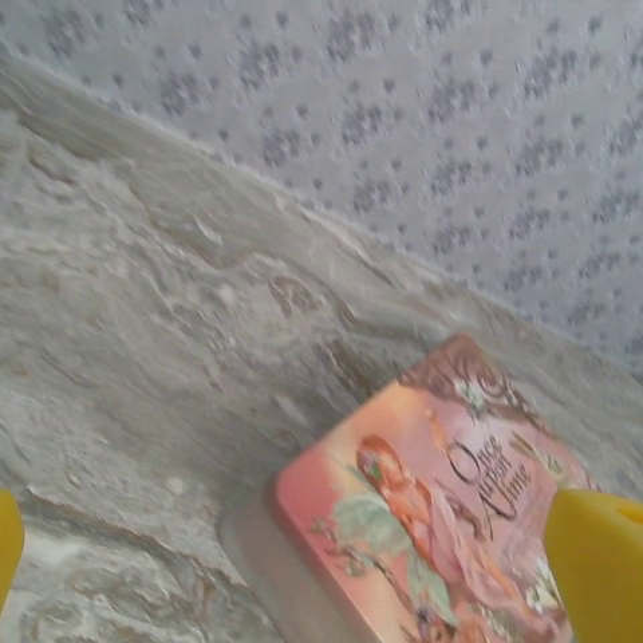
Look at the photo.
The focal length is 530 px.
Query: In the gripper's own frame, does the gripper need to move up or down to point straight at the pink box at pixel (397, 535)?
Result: Down
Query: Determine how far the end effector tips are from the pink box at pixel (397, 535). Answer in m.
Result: Around 0.219 meters
